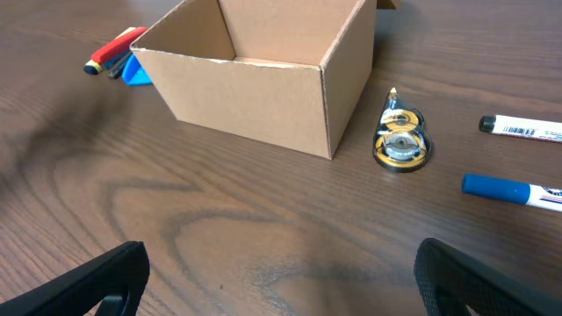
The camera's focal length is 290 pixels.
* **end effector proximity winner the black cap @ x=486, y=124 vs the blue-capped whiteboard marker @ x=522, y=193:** The blue-capped whiteboard marker
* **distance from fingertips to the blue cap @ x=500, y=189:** 19.1 cm
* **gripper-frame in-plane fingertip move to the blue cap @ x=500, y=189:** 15.8 cm to the right / 3.3 cm down
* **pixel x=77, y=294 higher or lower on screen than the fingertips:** Lower
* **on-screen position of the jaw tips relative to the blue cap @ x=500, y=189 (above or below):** Below
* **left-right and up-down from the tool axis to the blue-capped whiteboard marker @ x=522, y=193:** 16.9 cm to the right / 3.3 cm down
